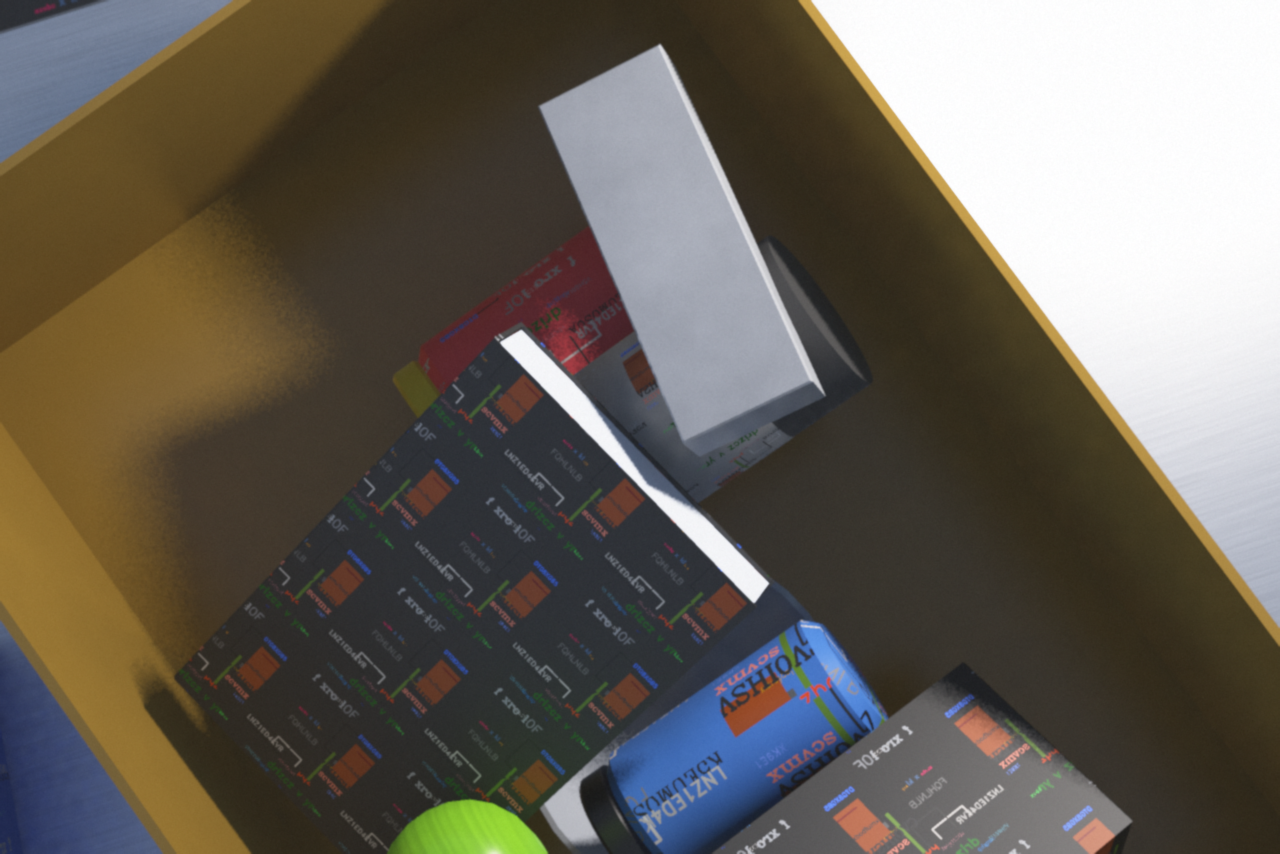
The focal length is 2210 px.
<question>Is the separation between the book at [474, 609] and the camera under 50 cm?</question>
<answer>No.</answer>
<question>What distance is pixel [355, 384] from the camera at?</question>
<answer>About 108.1 cm.</answer>
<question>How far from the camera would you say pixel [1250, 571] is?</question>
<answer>About 107.7 cm.</answer>
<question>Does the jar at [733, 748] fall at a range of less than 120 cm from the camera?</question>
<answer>Yes.</answer>
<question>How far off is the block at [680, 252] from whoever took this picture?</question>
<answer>About 88.5 cm.</answer>
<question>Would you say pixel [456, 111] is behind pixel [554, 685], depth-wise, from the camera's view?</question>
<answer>Yes.</answer>
